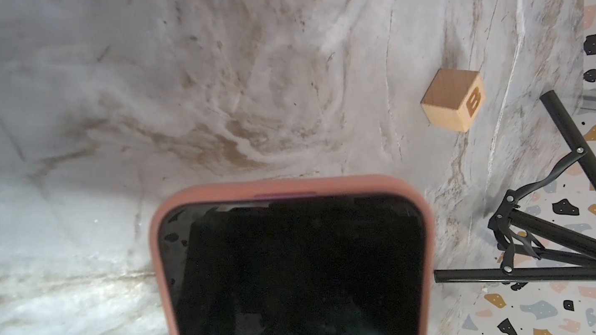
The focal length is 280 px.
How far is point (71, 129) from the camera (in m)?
0.095
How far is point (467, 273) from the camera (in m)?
0.355
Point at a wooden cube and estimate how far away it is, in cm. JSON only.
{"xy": [453, 99], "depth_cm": 19.9}
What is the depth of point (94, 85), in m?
0.094
